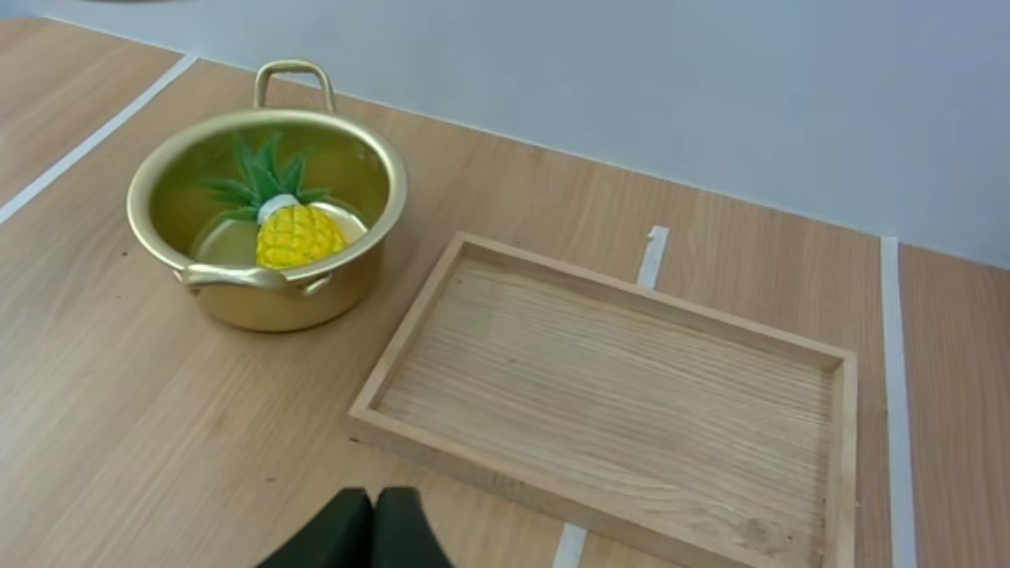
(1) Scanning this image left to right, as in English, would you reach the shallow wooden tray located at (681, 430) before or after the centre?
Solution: after
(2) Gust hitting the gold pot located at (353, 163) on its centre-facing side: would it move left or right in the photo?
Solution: left
